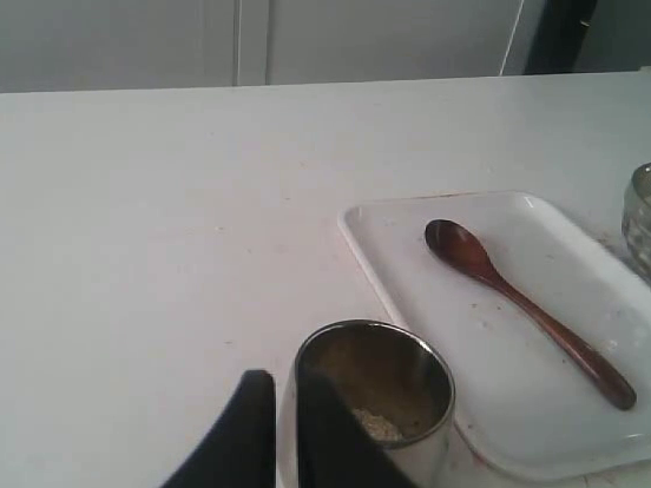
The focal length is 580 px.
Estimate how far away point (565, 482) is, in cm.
36.3
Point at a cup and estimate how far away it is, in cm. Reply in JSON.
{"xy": [390, 377], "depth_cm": 34.4}
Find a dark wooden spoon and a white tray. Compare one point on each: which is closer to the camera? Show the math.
Dark wooden spoon: at (453, 244), depth ~ 50.5 cm
White tray: at (530, 411), depth ~ 39.8 cm
Comparison: 39.8 < 50.5
Closer: white tray
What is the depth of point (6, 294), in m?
0.450
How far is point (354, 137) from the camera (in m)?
0.680
